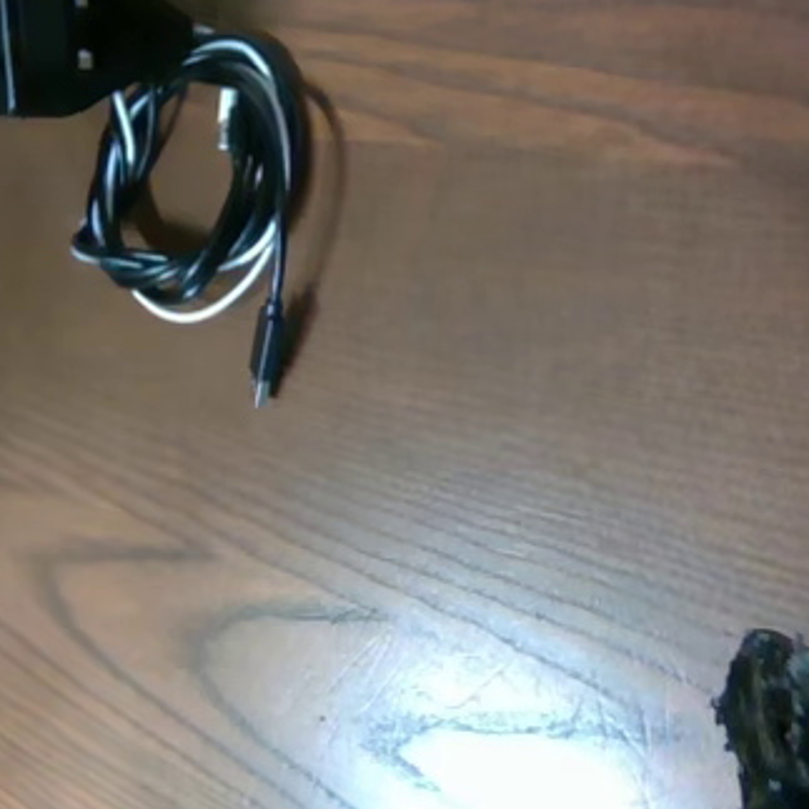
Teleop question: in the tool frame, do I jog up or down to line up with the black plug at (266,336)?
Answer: In the end effector's frame, the vertical direction toward the black plug at (266,336) is down.
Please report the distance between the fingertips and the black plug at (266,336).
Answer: The black plug at (266,336) sits 0.247m from the gripper's fingertips.
